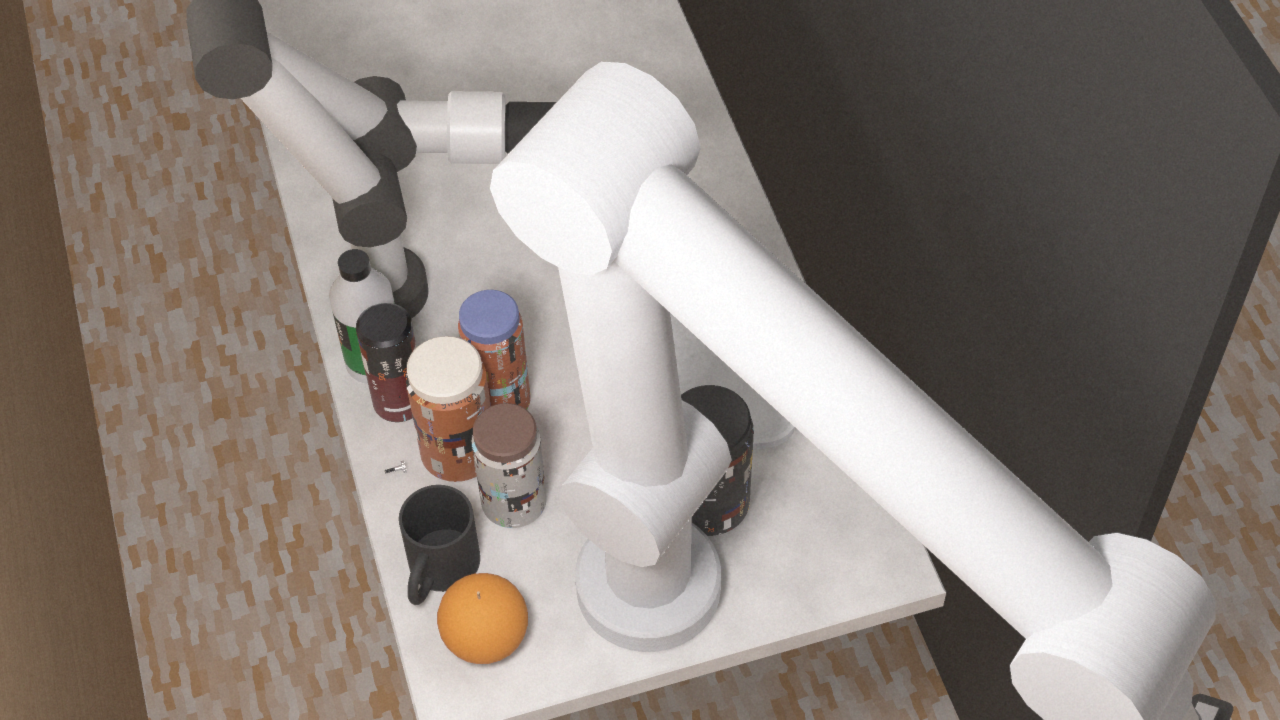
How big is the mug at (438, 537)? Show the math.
Actual span ≈ 10.0 cm
Edges: (433, 485), (445, 591)
Apparent span = √((445 - 433)² + (591 - 485)²) = 107 px
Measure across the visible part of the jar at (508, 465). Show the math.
Actual span ≈ 6.0 cm
Edges: (476, 469), (542, 462)
Apparent span = √((542 - 476)² + (469 - 462)²) = 66 px
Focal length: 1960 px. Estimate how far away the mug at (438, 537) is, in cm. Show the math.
Distance = focal length × actual span / apparent span = 1960 × 10.0 / 107 = 183.2 cm
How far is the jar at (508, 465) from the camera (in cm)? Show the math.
Distance = focal length × actual span / apparent span = 1960 × 6.0 / 66 = 178.2 cm
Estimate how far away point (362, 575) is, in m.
2.710
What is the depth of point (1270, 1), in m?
3.328
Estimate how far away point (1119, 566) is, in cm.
134.5
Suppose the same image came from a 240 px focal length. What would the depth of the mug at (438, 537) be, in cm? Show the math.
Distance = focal length × actual span / apparent span = 240 × 10.0 / 107 = 22.4 cm
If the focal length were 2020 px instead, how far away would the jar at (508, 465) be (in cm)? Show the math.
Distance = focal length × actual span / apparent span = 2020 × 6.0 / 66 = 183.6 cm
